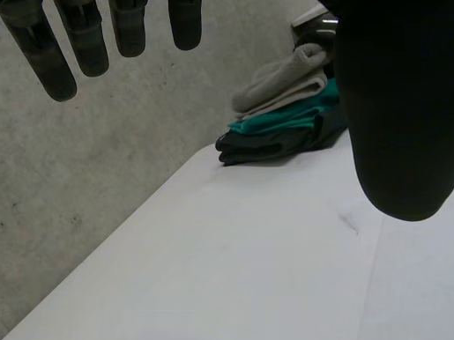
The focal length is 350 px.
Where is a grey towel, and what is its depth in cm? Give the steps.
Location: (276, 78)
Edges: (234, 110), (327, 58)
Size in the image = √((327 - 234)² + (110 - 58)²) = 107 px
Physical size ≈ 20.1 cm
Depth = focal length · physical size / size in the image = 350 · 20.1 / 107 = 65.7 cm
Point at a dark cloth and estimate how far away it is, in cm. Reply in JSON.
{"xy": [239, 149], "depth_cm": 68.9}
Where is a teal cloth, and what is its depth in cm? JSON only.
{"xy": [297, 115], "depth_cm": 61.8}
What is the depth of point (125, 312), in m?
0.447
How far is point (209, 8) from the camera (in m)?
1.163
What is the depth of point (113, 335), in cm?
41.6
